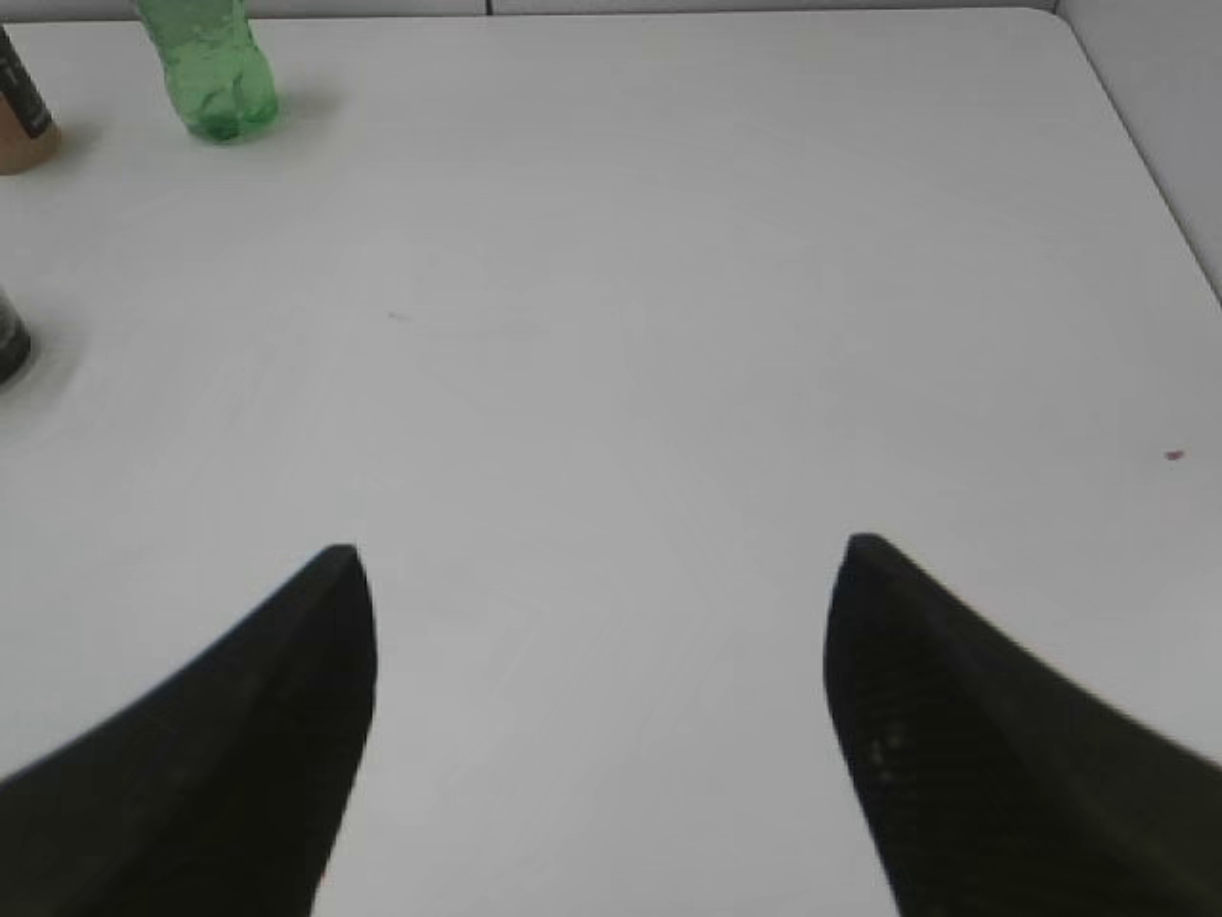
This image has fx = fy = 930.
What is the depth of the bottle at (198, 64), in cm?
50.8
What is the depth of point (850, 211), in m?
0.508
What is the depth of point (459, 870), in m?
0.316
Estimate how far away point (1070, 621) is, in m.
0.362
